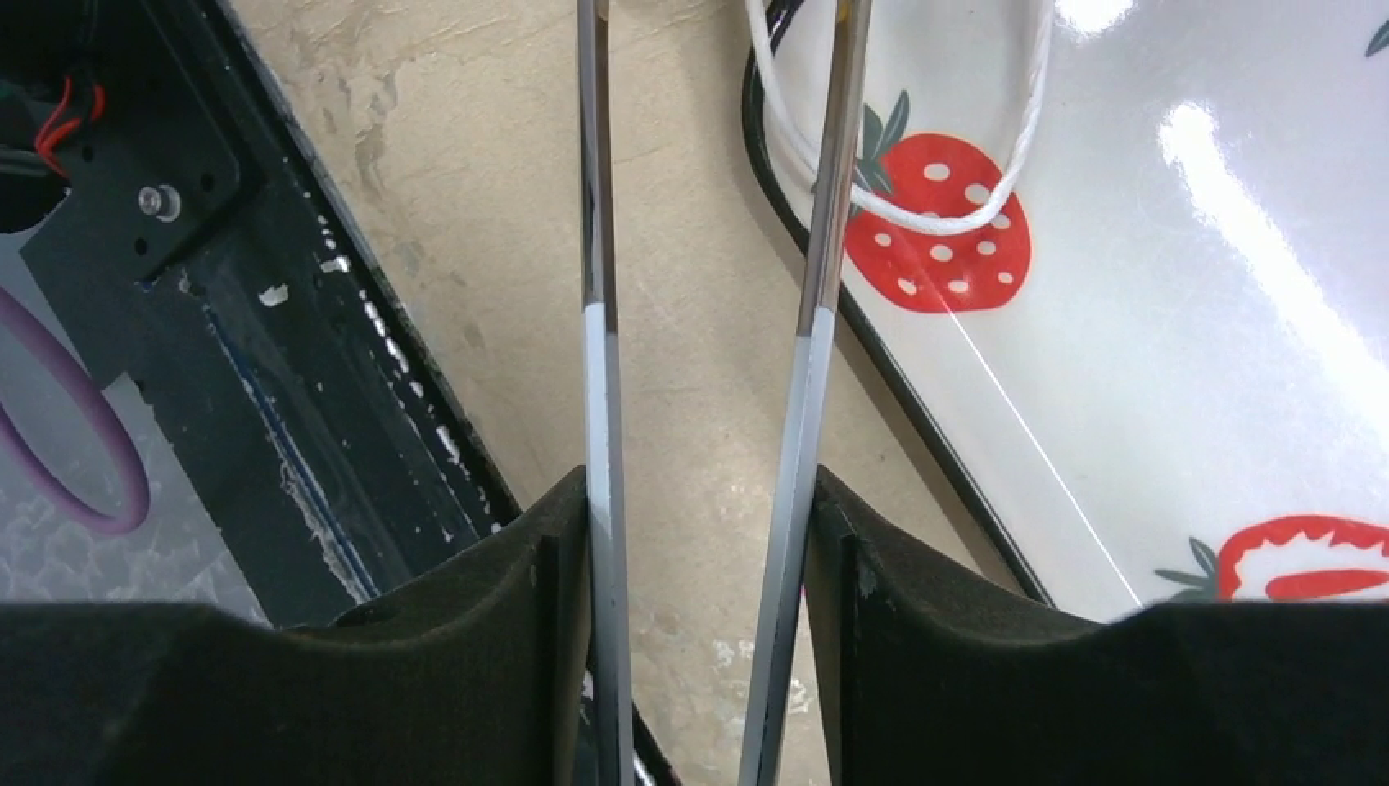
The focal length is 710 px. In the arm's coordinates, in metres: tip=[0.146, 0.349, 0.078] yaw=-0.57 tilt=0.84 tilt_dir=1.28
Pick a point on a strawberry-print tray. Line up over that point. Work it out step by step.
Strawberry-print tray: at (1126, 343)
Spot straight below the gripper: (769, 433)
Gap right in the picture ≈ 0.094 m
Gap up in the picture ≈ 0.027 m
Picture right, in the arm's axes = (cos(yaw), sin(yaw)) = (cos(-0.57), sin(-0.57)) = (0.842, -0.540)
Picture up, in the arm's axes = (-sin(yaw), cos(yaw)) = (0.540, 0.842)
Move = gap right × picture right + gap up × picture up = 0.094 × (0.842, -0.540) + 0.027 × (0.540, 0.842) = (0.094, -0.028) m
Target = tip + move = (0.146, 0.349) + (0.094, -0.028) = (0.240, 0.321) m
Length of the move = √(0.094² + (-0.028)²) = 0.098 m
Lined up before the move (within 0.02 m)? 0.098 ≥ 0.02, so no
